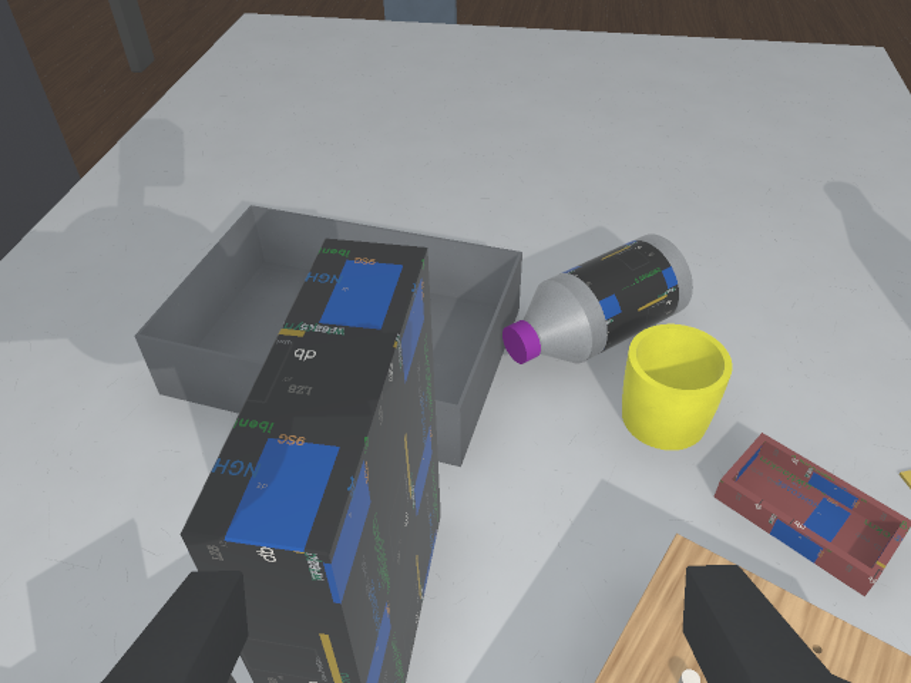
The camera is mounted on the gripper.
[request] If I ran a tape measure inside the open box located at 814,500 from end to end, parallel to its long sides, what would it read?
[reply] around 0.09 m
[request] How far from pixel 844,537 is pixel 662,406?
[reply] around 0.13 m
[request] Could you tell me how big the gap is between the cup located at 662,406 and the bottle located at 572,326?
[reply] around 0.03 m
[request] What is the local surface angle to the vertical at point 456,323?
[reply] around 90 degrees
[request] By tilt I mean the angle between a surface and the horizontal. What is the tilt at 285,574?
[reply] around 90 degrees
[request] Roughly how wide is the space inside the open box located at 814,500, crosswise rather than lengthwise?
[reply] around 0.04 m
